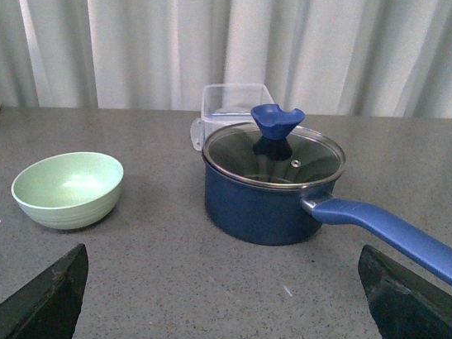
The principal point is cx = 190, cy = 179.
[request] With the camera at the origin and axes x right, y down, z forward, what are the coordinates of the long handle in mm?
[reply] 174, 54, 236
